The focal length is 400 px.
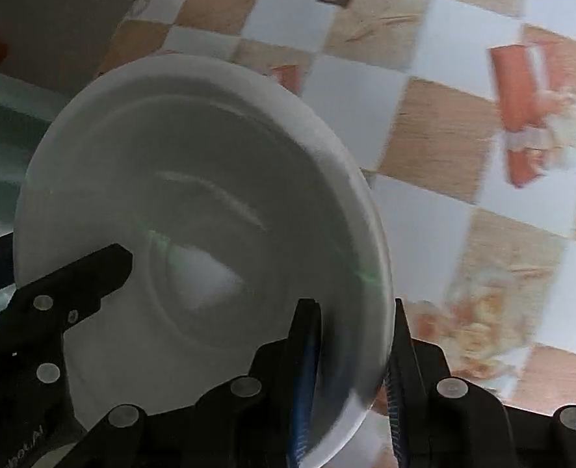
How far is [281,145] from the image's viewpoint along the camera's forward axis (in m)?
0.109

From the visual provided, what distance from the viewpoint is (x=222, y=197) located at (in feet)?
0.507

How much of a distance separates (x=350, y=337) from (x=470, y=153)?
155 mm

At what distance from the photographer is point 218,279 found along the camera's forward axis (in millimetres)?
161

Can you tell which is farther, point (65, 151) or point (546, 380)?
point (546, 380)

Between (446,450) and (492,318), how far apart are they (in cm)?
16.4

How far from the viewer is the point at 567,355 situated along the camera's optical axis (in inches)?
7.41

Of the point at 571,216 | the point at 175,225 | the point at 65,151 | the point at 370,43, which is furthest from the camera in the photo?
the point at 370,43

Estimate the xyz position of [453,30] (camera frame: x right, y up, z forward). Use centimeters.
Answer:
(10.0, 12.8, 21.2)

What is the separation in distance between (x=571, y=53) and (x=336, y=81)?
156mm

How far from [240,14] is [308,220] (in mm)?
198

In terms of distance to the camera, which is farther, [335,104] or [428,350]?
[335,104]

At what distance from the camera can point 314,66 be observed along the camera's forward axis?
0.787 feet

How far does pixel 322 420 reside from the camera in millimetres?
110

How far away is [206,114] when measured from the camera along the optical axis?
4.70 inches

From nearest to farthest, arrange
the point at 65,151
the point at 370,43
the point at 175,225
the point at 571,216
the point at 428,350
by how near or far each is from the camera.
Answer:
the point at 428,350, the point at 65,151, the point at 175,225, the point at 571,216, the point at 370,43

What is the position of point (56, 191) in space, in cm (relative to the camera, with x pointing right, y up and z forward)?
(-8.8, 1.4, 13.2)

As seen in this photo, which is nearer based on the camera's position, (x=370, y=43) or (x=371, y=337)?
(x=371, y=337)

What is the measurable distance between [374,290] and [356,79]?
0.173 meters

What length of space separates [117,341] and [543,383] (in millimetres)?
230

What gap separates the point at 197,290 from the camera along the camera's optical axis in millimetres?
163

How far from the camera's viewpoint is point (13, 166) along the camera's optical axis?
61.9 centimetres

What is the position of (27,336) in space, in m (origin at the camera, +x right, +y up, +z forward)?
(-0.077, -0.030, 0.096)
